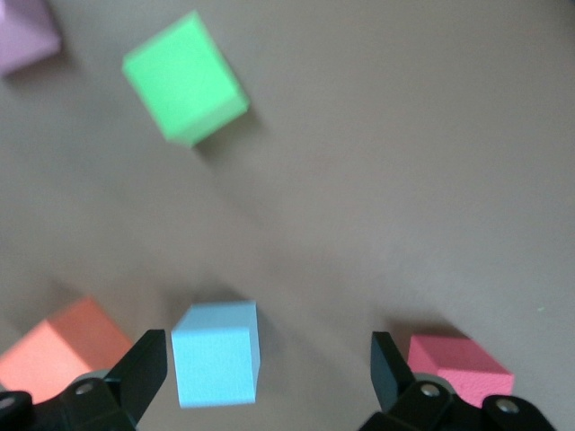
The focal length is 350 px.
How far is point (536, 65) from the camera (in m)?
0.302
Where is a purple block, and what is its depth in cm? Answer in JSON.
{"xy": [29, 33], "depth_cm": 26.8}
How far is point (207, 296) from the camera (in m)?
0.325
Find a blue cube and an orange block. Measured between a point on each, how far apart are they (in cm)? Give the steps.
Blue cube: pixel (214, 338), depth ≈ 26.6 cm
Orange block: pixel (78, 340), depth ≈ 28.1 cm
Difference in the image plane ≈ 11.4 cm
Depth difference = 28.1 - 26.6 = 1.5 cm
Total distance = √(difference in the image plane² + depth difference²) = √(11.4² + 1.5²) = 11.5 cm
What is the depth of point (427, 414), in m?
0.093
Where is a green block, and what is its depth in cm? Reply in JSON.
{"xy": [178, 72], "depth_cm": 24.5}
